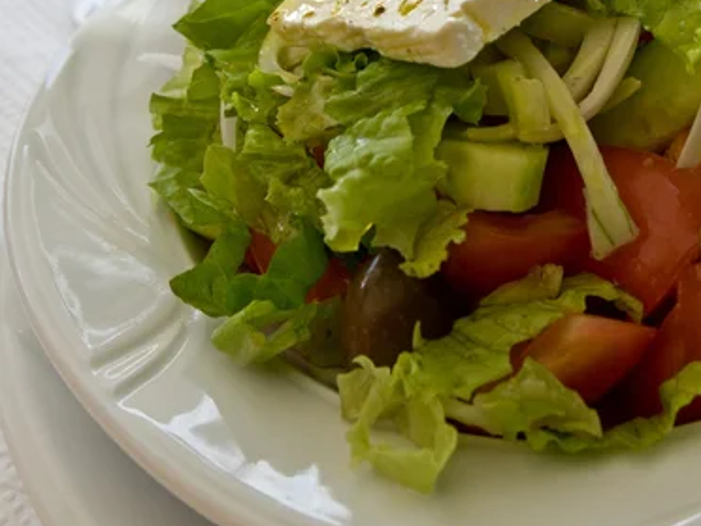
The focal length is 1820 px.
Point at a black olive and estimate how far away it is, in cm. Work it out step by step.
Pixel: (392, 310)
Endpoints: (342, 327), (449, 291)
Apparent span = sqrt((449 - 342)^2 + (327 - 291)^2) = 113 px
True span ≈ 2.1 cm
Depth = focal length * true span / apparent span = 1820 * 2.1 / 113 = 33.8 cm
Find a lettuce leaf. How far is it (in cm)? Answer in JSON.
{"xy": [511, 398], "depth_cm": 32.1}
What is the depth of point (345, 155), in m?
0.340
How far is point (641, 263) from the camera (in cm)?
34.6
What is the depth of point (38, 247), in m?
0.355
